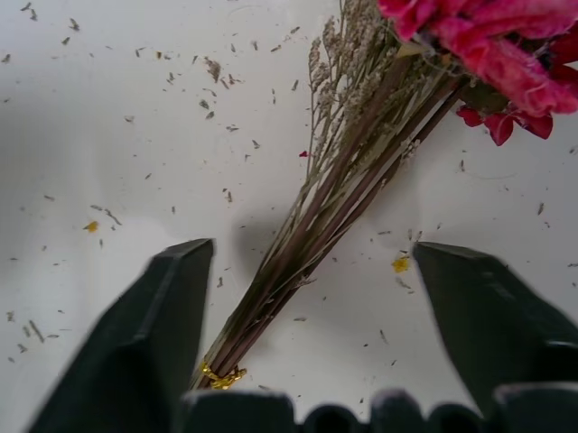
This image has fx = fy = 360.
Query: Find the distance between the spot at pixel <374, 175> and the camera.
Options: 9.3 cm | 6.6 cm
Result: 9.3 cm
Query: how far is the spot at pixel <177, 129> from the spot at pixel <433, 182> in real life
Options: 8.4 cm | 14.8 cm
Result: 8.4 cm
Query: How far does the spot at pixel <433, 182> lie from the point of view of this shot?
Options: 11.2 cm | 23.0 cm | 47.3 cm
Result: 11.2 cm
